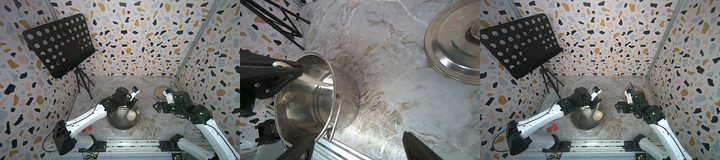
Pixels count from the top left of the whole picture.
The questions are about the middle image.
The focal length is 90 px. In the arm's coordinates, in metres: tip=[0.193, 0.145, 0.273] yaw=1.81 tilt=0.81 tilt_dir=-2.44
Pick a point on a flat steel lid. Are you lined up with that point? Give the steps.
Flat steel lid: at (460, 48)
Spot straight below the gripper: (392, 117)
Offset right in the picture: about 0.203 m
Offset up in the picture: about 0.187 m
Picture right, in the arm's axes = (cos(yaw), sin(yaw)) = (cos(1.81), sin(1.81)) = (-0.237, 0.972)
Picture up, in the arm's axes = (-sin(yaw), cos(yaw)) = (-0.972, -0.237)
Move = offset right * picture right + offset up * picture up = 0.203 * (-0.237, 0.972) + 0.187 * (-0.972, -0.237) = (-0.230, 0.153) m
New position = tip + move = (0.193, 0.145) + (-0.230, 0.153) = (-0.037, 0.298) m
Length of the move = sqrt((-0.230)^2 + 0.153^2) = 0.276 m
Lined up (within 0.02 m)? 0.276 >= 0.02, so no
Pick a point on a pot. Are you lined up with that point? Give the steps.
Pot: at (308, 104)
Spot straight below the gripper: (392, 117)
Offset right in the picture: about -0.350 m
Offset up in the picture: about 0.038 m
Picture right, in the arm's axes = (cos(yaw), sin(yaw)) = (cos(1.81), sin(1.81)) = (-0.237, 0.972)
Picture up, in the arm's axes = (-sin(yaw), cos(yaw)) = (-0.972, -0.237)
Move = offset right * picture right + offset up * picture up = -0.350 * (-0.237, 0.972) + 0.038 * (-0.972, -0.237) = (0.046, -0.349) m
New position = tip + move = (0.193, 0.145) + (0.046, -0.349) = (0.239, -0.204) m
Length of the move = sqrt(0.046^2 + (-0.349)^2) = 0.352 m
Lined up (within 0.02 m)? 0.352 >= 0.02, so no
